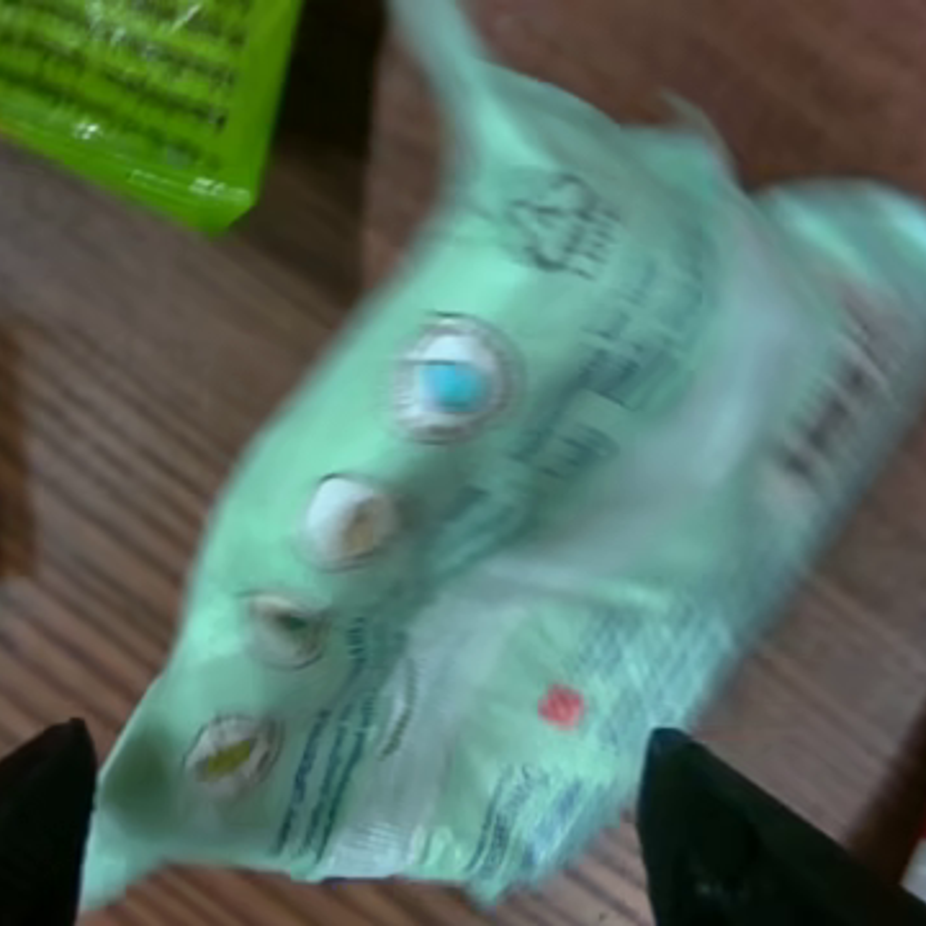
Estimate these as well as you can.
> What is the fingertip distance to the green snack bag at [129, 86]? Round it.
The Euclidean distance from the gripper fingertips to the green snack bag at [129, 86] is 9 centimeters.
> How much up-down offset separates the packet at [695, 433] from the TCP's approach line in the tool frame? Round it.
In the wrist camera image, the vertical offset of the packet at [695, 433] from the gripper's pointing line is 3 centimeters up.
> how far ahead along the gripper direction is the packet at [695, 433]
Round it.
Along the tool axis, the packet at [695, 433] sits beyond the tool tip by 3 centimeters.
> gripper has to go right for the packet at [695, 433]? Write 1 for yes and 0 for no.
1
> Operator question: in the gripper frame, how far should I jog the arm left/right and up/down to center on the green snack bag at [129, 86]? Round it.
To center the green snack bag at [129, 86] on the tool axis, the gripper moves 3 centimeters left and 7 centimeters up.
